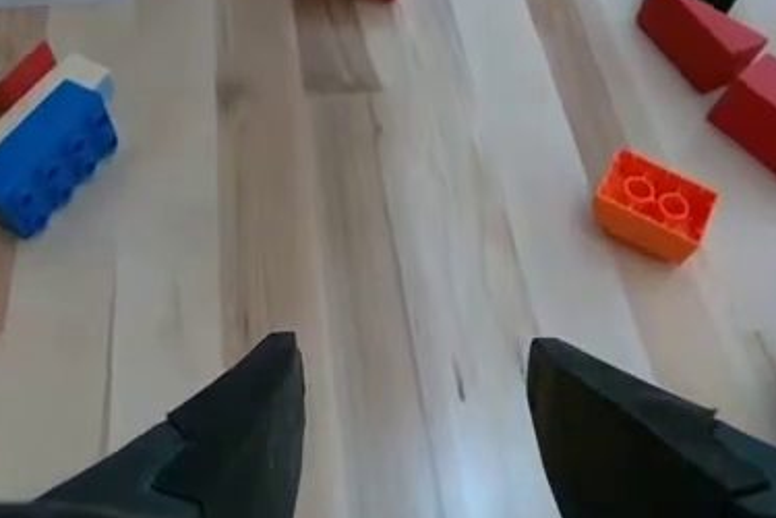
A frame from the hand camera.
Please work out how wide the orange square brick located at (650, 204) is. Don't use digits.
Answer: five centimetres
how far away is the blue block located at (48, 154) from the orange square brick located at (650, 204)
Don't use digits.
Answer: twenty-six centimetres
